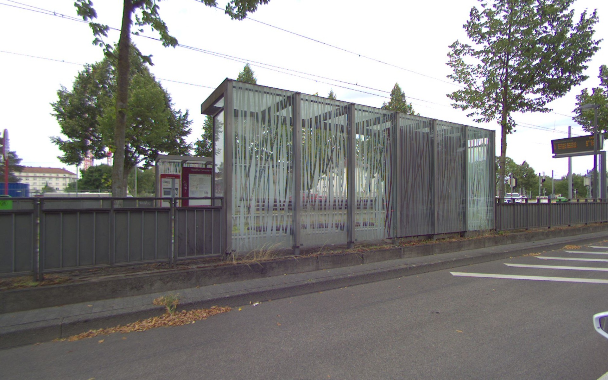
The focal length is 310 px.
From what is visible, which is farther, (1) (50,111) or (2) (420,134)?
(1) (50,111)

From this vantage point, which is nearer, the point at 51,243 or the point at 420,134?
the point at 51,243

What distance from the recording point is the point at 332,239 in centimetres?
643

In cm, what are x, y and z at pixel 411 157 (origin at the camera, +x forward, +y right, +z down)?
(698, 236, -75)

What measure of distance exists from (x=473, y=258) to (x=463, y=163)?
7.59ft

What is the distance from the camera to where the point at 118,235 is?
405 cm

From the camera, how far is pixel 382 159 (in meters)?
6.63

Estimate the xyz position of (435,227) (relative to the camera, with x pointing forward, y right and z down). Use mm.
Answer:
(7331, 3048, 801)

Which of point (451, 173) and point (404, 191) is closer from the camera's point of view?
point (404, 191)

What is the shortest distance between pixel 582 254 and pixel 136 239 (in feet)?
31.4

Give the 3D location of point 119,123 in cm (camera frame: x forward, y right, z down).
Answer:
(447, -268, -95)

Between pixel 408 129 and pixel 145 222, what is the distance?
5490 millimetres

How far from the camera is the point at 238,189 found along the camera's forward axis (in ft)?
15.7

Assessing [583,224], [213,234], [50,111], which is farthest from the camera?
[50,111]

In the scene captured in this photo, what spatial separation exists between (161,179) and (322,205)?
38.7ft

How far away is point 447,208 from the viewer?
25.2ft

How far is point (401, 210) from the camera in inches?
269

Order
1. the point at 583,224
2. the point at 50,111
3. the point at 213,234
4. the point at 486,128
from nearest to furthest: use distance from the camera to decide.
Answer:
1. the point at 213,234
2. the point at 486,128
3. the point at 583,224
4. the point at 50,111

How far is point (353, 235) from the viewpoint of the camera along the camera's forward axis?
6.16 metres

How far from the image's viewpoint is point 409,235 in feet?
22.4

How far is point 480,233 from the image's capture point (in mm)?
8045

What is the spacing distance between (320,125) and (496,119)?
5733 millimetres

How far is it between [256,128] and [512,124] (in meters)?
8.47
